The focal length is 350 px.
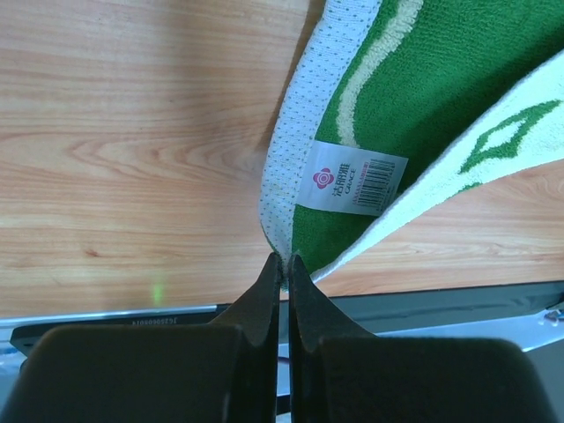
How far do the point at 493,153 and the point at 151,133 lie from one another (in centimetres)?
15.2

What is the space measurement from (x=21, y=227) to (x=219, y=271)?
115mm

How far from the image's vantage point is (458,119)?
0.481ft

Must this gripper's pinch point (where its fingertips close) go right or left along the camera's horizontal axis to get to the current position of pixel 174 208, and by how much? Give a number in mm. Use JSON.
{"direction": "left", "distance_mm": 56}

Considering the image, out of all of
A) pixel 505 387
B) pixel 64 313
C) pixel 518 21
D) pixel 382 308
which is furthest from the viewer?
pixel 382 308

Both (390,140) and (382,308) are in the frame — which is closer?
(390,140)

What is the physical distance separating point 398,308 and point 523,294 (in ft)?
0.59

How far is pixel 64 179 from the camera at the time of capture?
0.470 feet

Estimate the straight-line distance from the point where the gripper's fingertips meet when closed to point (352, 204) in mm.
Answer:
44

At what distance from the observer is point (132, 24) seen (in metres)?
0.10

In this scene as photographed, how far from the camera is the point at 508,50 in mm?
126

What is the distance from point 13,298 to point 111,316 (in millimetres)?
66

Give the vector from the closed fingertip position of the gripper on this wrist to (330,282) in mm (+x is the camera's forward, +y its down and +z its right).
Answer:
(138, 37, 36)

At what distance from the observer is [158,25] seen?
0.328 ft

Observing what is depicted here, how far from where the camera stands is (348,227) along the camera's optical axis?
171 millimetres

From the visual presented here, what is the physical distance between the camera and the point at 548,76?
131 millimetres

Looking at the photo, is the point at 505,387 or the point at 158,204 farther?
the point at 158,204

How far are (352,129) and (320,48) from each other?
0.04 meters

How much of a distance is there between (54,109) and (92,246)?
0.09 meters

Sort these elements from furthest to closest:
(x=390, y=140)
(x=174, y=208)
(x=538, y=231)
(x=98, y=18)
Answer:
(x=538, y=231) > (x=174, y=208) > (x=390, y=140) > (x=98, y=18)

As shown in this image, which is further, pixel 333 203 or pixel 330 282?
pixel 330 282

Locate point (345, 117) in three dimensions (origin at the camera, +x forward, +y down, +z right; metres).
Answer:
(0.137, -0.039, 0.023)

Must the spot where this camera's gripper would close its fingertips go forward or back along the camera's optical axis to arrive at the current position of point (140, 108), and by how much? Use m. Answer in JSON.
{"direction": "back", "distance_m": 0.027}

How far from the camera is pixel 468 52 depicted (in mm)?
123

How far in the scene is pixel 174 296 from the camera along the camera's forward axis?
0.26m

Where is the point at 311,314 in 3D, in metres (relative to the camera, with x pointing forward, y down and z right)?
(0.083, 0.024, 0.006)

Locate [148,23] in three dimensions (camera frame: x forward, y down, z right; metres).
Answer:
(0.099, -0.056, -0.041)
